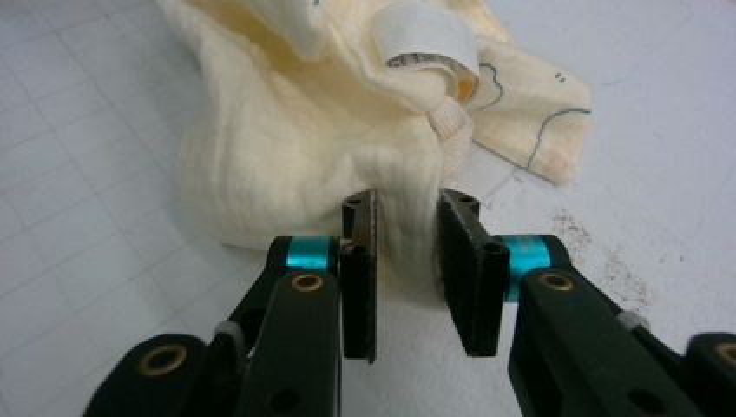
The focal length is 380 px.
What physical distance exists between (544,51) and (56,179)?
254 mm

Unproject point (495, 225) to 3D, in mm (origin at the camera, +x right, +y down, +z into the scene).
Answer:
(54, 7, 159)

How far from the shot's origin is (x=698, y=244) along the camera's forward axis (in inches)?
6.65

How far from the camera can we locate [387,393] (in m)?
0.12

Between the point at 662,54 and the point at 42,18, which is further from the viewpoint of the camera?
the point at 662,54

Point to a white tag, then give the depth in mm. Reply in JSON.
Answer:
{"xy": [426, 44], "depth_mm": 124}

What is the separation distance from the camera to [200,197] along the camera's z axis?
0.368 feet

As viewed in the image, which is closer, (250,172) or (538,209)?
(250,172)

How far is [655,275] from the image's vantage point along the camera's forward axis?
157 mm

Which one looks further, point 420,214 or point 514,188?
point 514,188

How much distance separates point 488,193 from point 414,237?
0.234ft

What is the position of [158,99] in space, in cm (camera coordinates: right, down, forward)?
(-9.4, -4.9, 16.9)

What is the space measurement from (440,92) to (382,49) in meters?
0.02

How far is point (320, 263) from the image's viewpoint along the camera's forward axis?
79mm

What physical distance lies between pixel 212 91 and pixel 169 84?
63 millimetres

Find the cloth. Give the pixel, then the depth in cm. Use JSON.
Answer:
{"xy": [295, 148], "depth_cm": 12.3}

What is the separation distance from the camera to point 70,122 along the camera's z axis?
15.7cm

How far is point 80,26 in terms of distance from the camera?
0.18 meters

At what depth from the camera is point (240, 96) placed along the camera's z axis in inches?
5.01
